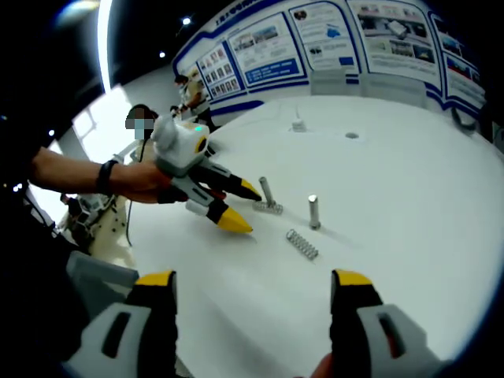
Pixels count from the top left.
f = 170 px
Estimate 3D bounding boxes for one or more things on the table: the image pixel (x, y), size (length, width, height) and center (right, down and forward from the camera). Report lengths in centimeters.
silver metal pin: [314, 222]; [1.5, 0.9, 5.7]; [8.3, 3.4, 20.6] cm

